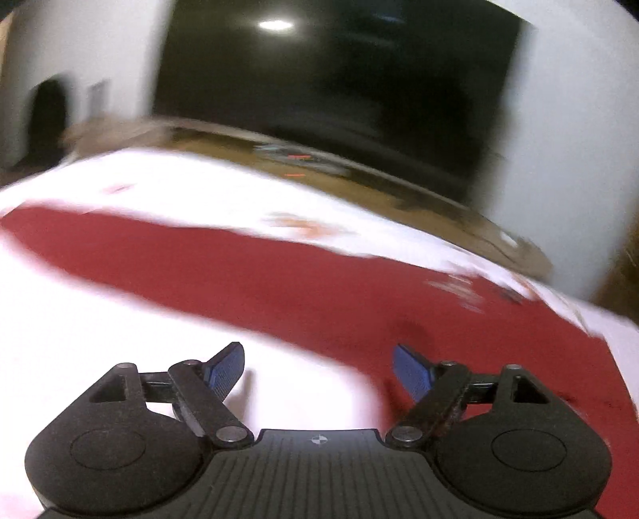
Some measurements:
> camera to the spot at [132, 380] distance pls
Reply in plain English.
In this image, the depth of the spot at [132, 380] is roughly 7.7 cm.
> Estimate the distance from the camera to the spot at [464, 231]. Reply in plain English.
The spot at [464, 231] appears at a camera distance of 79.8 cm.
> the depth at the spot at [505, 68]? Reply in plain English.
The distance from the camera to the spot at [505, 68] is 58.3 cm.
